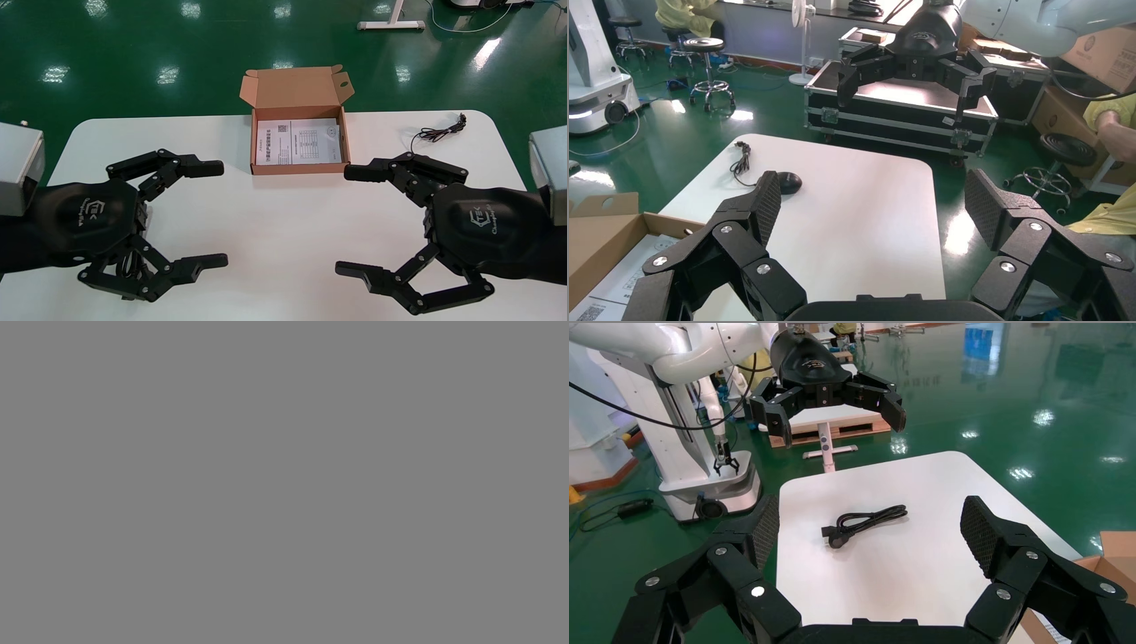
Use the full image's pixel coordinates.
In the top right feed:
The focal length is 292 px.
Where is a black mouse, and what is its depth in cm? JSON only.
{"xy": [787, 181], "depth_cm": 67.3}
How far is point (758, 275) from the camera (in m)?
0.084
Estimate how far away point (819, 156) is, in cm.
82.0
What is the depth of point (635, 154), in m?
2.052
